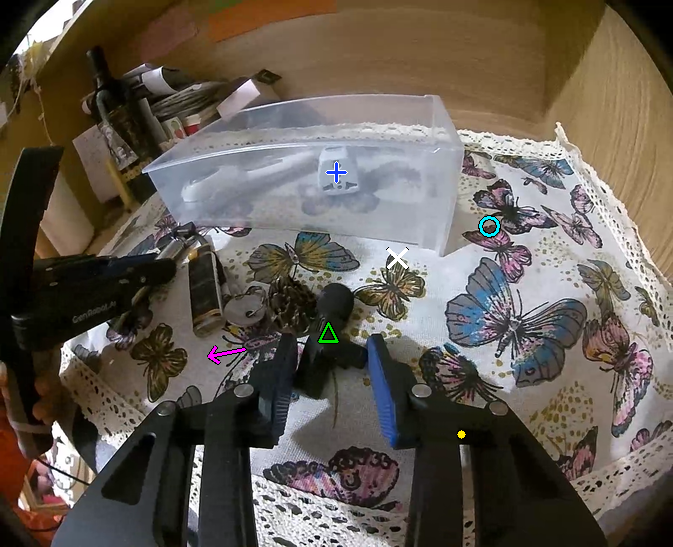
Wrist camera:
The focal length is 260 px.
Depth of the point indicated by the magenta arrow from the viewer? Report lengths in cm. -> 13.7 centimeters.
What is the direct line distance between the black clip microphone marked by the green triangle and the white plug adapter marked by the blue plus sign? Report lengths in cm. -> 9.0 centimeters.
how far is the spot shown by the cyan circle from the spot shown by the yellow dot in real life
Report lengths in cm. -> 16.9 centimeters.
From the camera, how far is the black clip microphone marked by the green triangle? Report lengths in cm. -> 12.3 centimeters.
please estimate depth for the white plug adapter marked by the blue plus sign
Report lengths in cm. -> 14.4 centimeters.
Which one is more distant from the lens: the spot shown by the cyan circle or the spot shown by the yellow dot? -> The spot shown by the cyan circle.
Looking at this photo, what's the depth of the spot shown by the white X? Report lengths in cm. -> 16.7 centimeters.
